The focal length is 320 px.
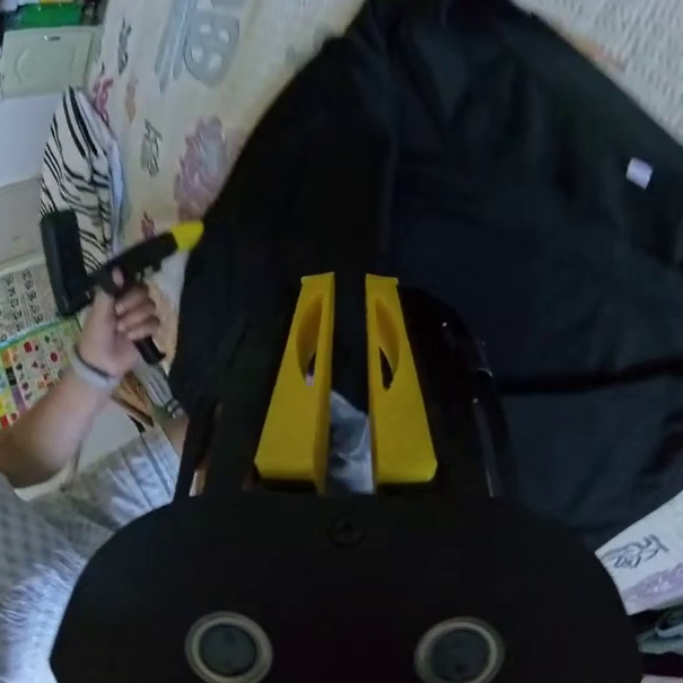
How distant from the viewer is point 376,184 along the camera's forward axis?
0.15m

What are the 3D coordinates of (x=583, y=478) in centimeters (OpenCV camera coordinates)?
(14.8, 9.2, 15.7)

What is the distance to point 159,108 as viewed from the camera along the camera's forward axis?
228mm

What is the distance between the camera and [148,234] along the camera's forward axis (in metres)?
0.34

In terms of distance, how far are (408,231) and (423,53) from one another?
91 mm

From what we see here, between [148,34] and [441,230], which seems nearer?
[441,230]

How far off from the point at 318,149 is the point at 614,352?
18.9 cm

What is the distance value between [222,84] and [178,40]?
95 millimetres

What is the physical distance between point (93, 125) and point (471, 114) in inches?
19.09

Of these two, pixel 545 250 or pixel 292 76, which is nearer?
pixel 545 250

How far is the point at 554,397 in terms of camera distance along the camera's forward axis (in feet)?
0.48

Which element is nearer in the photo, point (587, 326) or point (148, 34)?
point (587, 326)

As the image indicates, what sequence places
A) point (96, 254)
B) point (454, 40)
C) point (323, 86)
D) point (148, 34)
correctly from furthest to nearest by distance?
point (96, 254), point (148, 34), point (323, 86), point (454, 40)

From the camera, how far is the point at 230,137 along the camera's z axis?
19.5 cm

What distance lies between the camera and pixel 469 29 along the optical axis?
88mm

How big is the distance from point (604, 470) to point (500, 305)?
5.02 inches

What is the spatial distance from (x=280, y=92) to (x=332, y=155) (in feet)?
0.21

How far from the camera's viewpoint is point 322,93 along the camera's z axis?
0.14 meters

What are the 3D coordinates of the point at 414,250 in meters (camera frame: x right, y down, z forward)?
(0.039, -0.047, 0.158)

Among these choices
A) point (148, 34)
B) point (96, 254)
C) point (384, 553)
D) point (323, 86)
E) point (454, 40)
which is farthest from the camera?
point (96, 254)

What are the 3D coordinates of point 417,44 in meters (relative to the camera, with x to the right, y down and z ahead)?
(0.036, -0.136, 0.102)

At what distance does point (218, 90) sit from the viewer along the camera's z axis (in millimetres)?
181

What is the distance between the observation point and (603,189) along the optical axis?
0.09m
